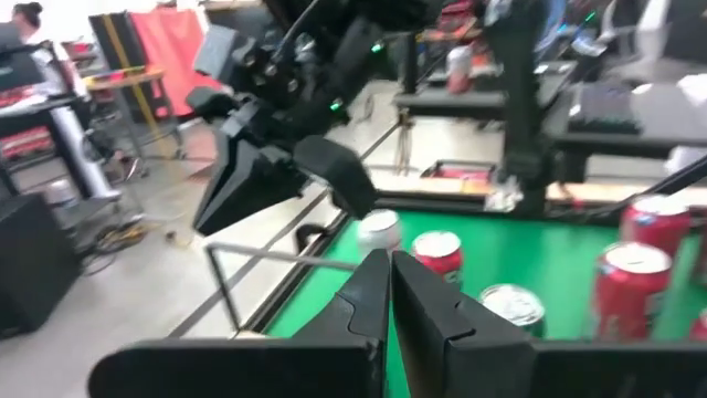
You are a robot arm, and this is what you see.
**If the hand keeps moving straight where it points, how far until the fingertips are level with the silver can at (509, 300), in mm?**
around 191 mm

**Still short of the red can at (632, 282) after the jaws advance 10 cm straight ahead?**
yes

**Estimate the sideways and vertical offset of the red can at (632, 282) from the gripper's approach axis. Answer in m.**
right: 0.270 m, then down: 0.144 m

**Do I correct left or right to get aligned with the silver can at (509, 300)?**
right

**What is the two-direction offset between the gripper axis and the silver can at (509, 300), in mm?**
right: 134 mm, then down: 147 mm

